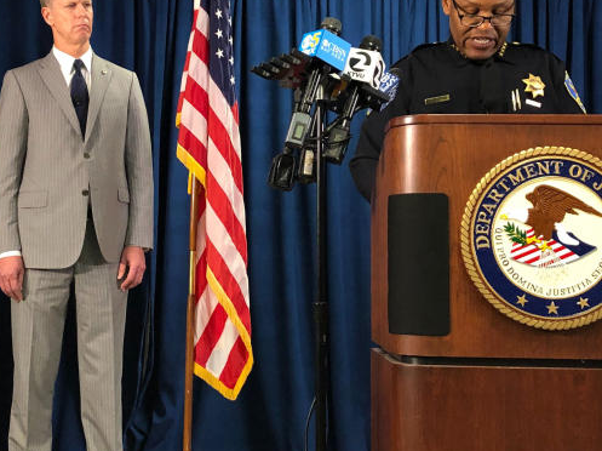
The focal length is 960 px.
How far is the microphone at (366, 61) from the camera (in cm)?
205.7
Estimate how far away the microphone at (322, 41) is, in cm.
204.7
